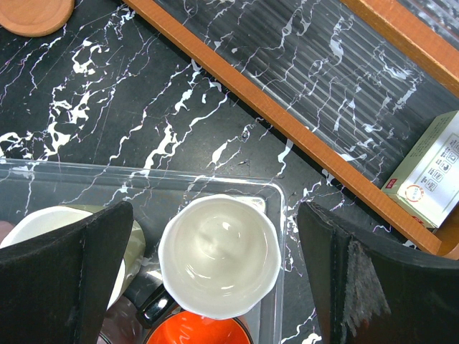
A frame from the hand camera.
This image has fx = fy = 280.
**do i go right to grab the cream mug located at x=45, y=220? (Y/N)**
N

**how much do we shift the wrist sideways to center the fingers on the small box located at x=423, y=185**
right by 20.3 cm

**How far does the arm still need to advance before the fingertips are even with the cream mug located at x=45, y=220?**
1.5 cm

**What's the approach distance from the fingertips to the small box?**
8.4 cm

